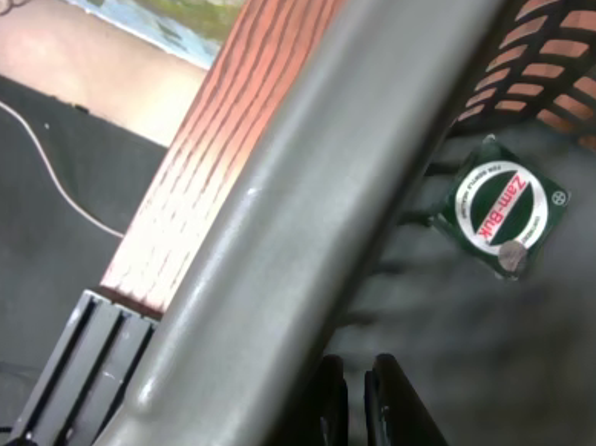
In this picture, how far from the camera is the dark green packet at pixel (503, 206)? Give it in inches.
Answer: 12.1
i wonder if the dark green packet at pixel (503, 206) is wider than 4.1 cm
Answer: Yep.
